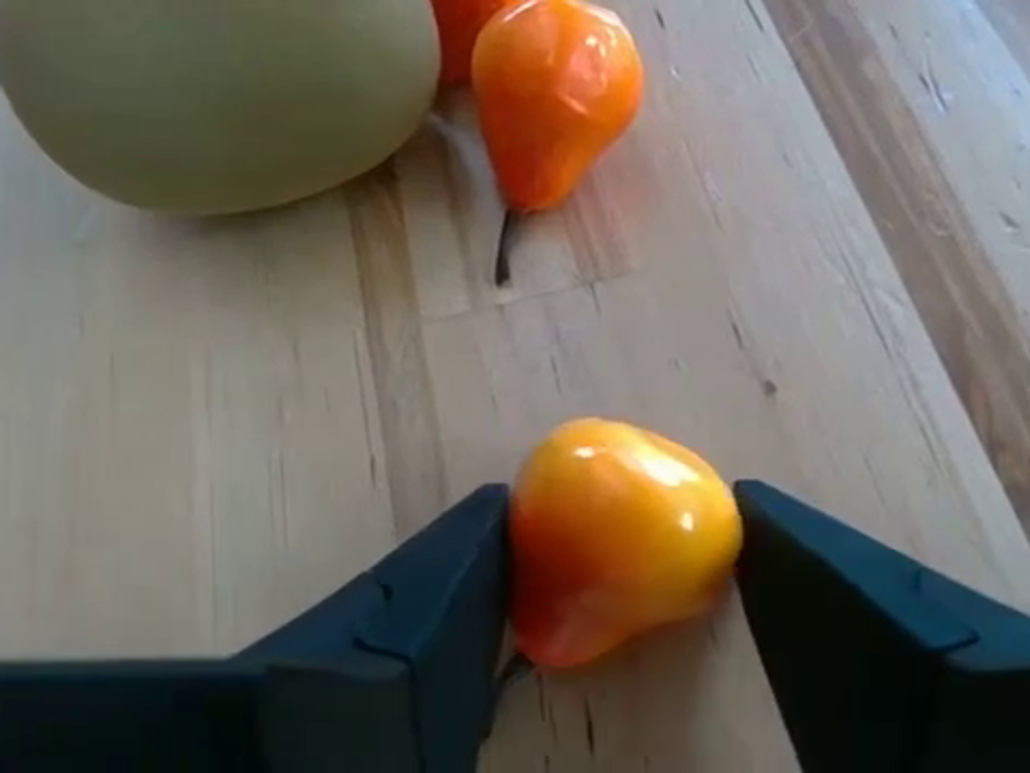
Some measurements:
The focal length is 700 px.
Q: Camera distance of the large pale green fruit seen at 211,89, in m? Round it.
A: The depth is 0.11 m.
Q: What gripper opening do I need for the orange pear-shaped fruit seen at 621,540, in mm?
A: I'd estimate 30 mm.
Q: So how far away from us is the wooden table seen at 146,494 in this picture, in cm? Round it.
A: 12 cm or so.
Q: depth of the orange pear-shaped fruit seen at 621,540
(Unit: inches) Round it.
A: That's 3 in.
